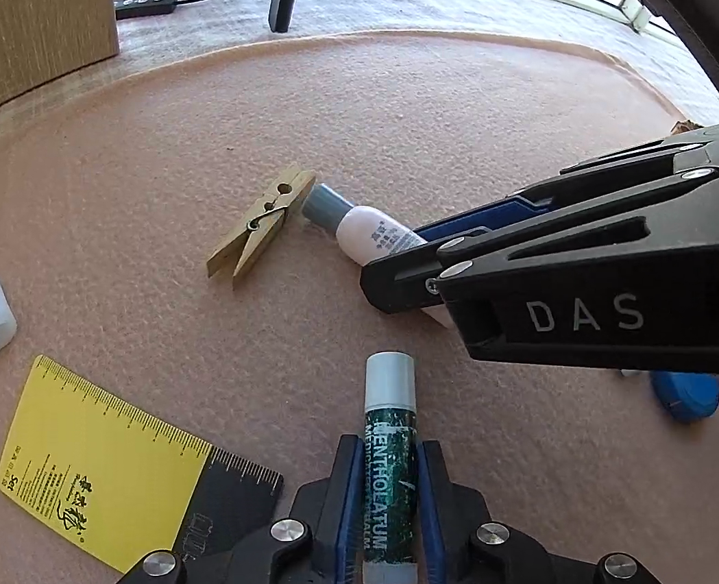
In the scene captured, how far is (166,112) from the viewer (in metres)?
0.19

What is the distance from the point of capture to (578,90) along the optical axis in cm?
30.6

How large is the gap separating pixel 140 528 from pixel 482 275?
0.12 meters

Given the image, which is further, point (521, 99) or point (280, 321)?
point (521, 99)

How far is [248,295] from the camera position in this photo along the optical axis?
145 millimetres

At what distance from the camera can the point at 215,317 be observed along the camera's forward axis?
0.455ft

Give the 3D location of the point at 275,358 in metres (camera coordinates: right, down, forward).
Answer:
(-0.028, 0.021, 0.135)

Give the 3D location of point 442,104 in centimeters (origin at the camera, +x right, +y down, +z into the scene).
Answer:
(4.8, -11.4, 23.3)

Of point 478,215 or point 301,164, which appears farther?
point 301,164

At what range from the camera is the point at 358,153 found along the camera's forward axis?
0.19m

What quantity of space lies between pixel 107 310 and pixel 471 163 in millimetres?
181

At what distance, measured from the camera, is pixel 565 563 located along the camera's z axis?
0.06 metres

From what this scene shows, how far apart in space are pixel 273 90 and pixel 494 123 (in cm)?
13.1

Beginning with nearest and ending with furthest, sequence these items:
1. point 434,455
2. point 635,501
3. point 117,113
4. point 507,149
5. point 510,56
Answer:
point 434,455 → point 635,501 → point 117,113 → point 507,149 → point 510,56

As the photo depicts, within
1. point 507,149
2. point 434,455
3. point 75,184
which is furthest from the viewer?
point 507,149

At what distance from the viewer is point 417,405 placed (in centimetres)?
13.6

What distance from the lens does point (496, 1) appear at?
1.374 feet

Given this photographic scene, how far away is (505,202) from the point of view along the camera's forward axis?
12.9cm

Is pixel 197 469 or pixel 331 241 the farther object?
pixel 331 241

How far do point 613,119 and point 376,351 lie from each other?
31.0 cm

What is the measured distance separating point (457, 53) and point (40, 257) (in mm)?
298

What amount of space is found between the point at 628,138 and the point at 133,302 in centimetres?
36.0

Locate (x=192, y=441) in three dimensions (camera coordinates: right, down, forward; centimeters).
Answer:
(-5.2, 4.4, 11.5)
